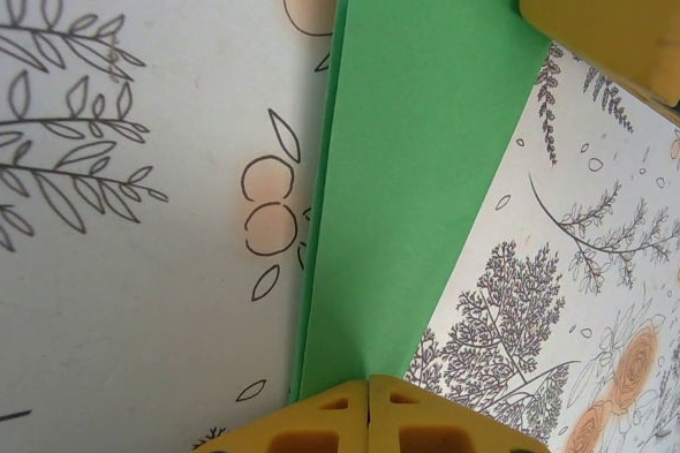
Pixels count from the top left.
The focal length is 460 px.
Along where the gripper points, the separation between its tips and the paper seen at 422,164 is 1.6 centimetres.
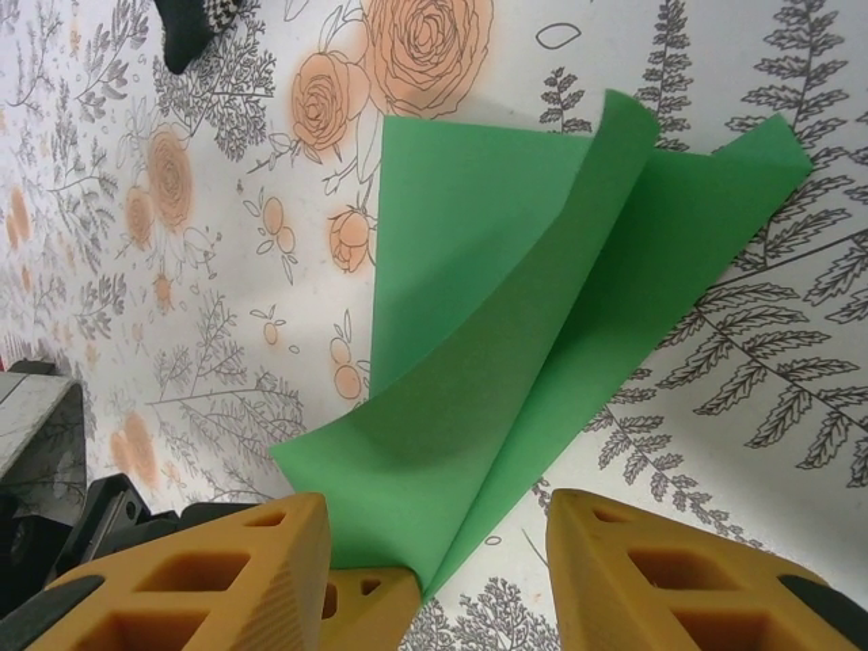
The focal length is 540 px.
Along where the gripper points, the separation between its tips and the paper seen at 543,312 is 1.2 centimetres.
